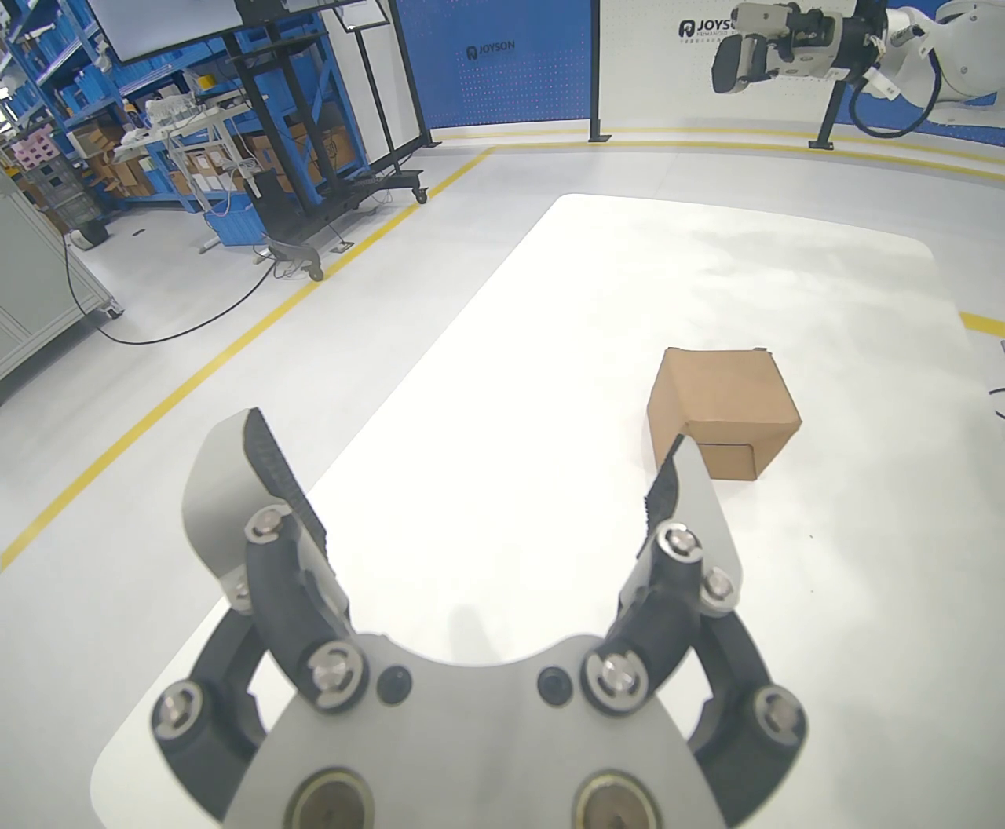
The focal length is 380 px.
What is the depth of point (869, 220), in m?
1.590
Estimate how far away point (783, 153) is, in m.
2.182
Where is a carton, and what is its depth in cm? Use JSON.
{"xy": [721, 410], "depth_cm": 27.9}
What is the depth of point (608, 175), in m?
2.292
